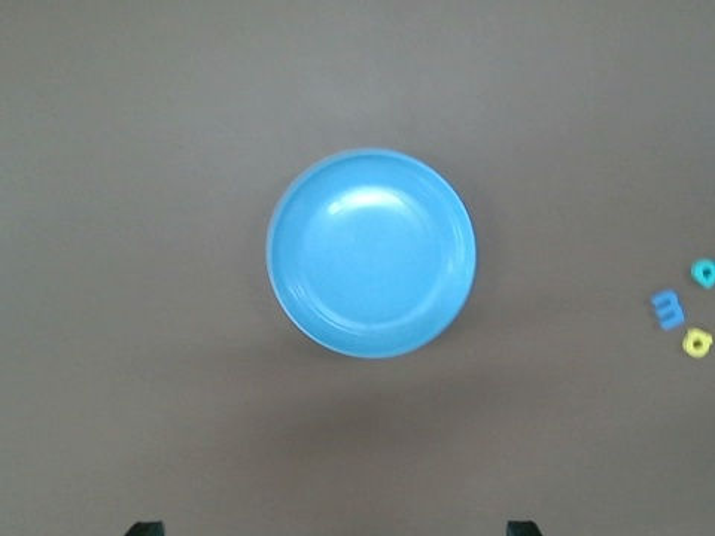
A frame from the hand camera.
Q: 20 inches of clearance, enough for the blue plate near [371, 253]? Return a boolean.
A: true
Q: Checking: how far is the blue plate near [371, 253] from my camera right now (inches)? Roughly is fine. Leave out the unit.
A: 22
